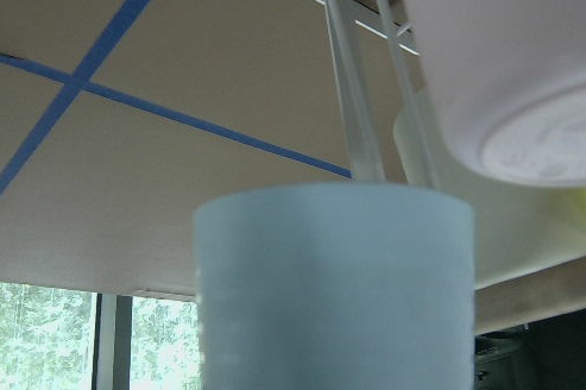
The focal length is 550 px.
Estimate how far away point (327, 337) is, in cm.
9.1
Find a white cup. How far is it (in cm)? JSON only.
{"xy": [336, 285], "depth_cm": 9.2}
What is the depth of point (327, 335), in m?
0.091
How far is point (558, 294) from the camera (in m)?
0.150
